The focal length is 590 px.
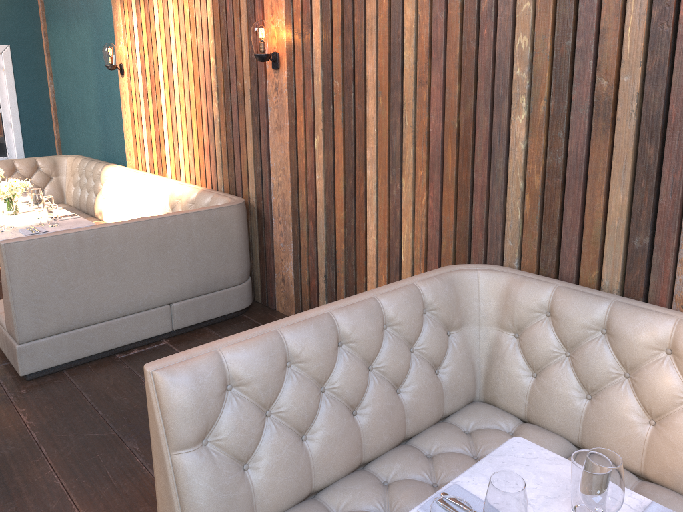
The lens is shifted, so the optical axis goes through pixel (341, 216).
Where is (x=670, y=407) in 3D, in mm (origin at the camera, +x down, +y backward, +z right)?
(678, -2089, 1165)

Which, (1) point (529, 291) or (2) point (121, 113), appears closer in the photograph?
(1) point (529, 291)

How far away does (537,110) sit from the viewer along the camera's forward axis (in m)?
2.59

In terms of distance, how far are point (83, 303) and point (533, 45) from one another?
2.92 metres

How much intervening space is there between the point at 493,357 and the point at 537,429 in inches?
13.6

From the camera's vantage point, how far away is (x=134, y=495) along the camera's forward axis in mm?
2520

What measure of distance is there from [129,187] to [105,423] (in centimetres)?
313

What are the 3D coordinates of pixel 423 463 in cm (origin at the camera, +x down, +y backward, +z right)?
(93, -222, 31)

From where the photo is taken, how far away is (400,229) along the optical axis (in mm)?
3363

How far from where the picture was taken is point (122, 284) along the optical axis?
3.75 m

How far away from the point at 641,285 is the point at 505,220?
0.68 meters

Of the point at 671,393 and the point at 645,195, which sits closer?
the point at 671,393

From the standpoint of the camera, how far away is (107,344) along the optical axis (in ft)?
12.3

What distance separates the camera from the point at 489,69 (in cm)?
274

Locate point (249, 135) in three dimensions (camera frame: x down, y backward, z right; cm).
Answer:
(-60, -439, -69)

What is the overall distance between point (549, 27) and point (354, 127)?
1.34 metres

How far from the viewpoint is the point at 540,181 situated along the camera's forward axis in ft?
8.64

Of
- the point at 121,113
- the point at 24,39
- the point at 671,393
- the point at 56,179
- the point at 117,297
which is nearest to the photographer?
the point at 671,393

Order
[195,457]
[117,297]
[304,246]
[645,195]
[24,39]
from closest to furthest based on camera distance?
[195,457] → [645,195] → [117,297] → [304,246] → [24,39]

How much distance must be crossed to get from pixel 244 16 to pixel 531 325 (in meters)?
2.93

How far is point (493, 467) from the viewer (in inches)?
63.9

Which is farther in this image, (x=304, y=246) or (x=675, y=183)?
(x=304, y=246)

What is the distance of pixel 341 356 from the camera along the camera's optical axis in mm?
2213
